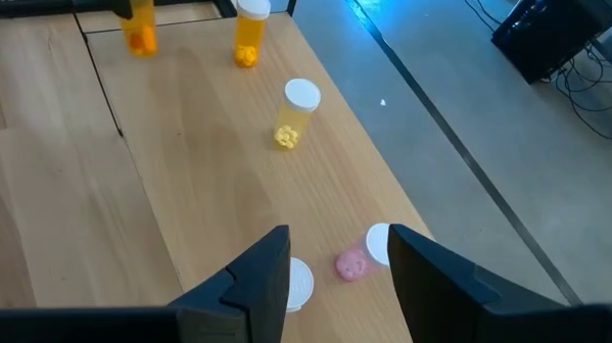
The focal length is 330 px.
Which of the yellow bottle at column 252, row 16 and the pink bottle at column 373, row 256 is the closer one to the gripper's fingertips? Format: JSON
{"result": "pink bottle"}
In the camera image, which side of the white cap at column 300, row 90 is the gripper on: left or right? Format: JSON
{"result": "right"}
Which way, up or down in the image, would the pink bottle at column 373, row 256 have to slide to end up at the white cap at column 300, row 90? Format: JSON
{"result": "up"}
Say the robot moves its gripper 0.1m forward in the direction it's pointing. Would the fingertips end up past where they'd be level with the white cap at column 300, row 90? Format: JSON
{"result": false}
